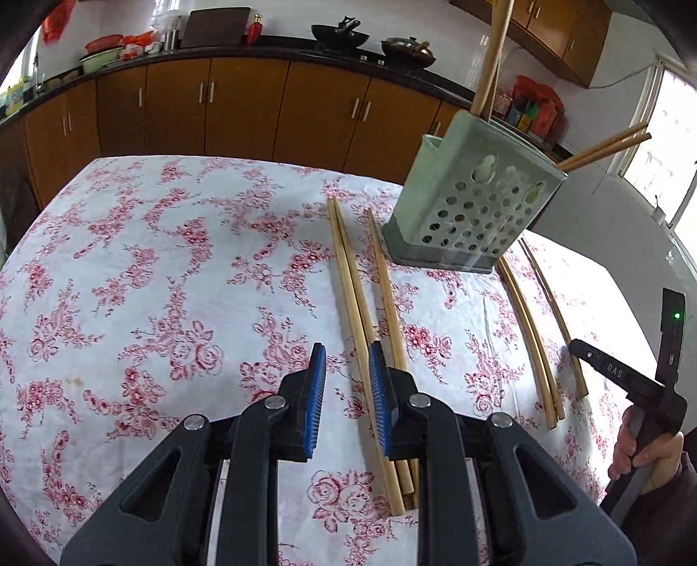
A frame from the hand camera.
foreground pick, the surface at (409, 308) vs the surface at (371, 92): surface at (409, 308)
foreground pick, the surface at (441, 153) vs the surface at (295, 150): surface at (441, 153)
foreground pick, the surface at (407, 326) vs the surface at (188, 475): surface at (188, 475)
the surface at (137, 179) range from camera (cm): 21.8
